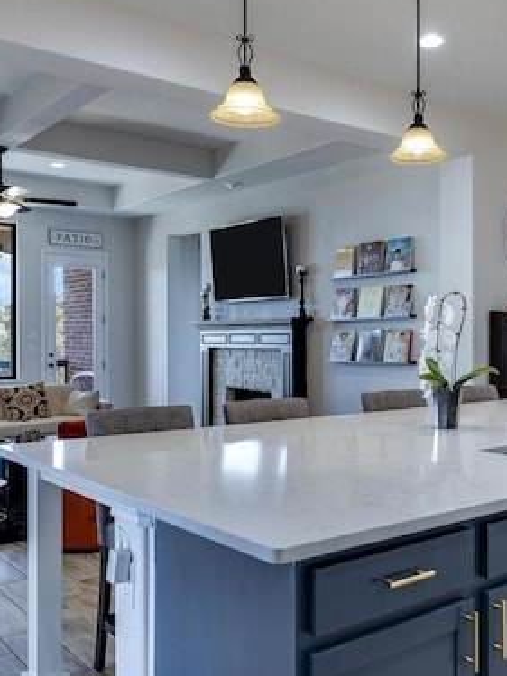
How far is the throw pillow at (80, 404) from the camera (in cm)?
737.3
